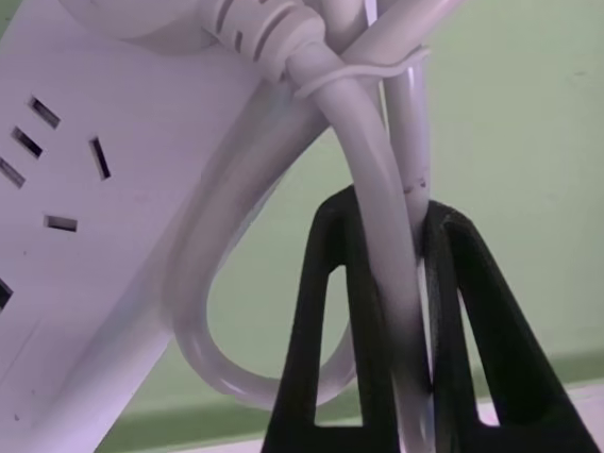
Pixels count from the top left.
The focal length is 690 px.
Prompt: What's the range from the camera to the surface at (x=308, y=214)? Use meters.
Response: Approximately 0.214 meters.

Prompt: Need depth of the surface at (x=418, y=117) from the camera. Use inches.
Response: 5.8 inches or so.

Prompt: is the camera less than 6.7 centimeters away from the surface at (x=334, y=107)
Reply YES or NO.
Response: NO

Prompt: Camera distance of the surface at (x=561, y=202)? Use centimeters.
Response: 23.8 centimeters or so.

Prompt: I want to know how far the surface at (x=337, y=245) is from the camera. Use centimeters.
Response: Roughly 15.7 centimeters from the viewpoint.

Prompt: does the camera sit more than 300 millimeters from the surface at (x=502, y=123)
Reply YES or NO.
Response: NO

